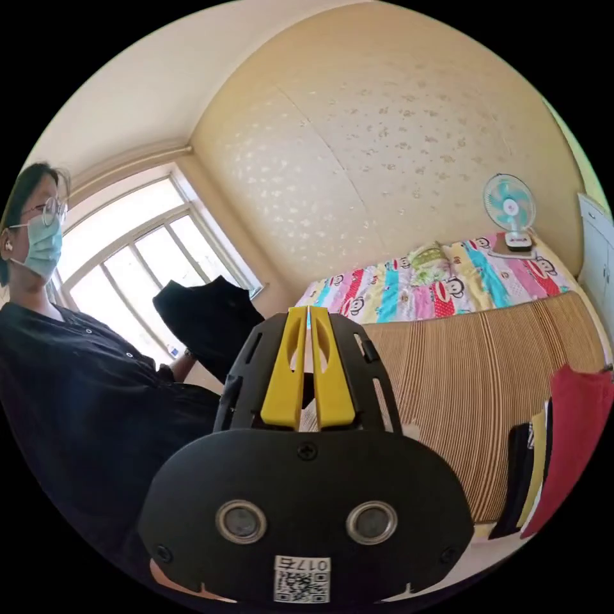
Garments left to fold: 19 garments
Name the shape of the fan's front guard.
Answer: Round
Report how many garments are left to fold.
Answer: There are 19 garments left to fold.
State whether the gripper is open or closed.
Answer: Nearly closed
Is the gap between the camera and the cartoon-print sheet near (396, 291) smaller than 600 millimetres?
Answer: nope
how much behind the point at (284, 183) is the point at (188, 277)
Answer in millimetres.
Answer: 254 millimetres
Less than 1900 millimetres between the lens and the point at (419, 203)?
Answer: yep
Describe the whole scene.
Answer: A gripper with yellow fingers is in the foreground of a bedroom, facing a bed with a brown striped mat and colorful cartoon-print bedding. A person in dark clothes and a face mask stands on the left by a bright window, near a black garment. A small fan stands at the far side of the bed, and some folded or hanging clothes are at the lower right.
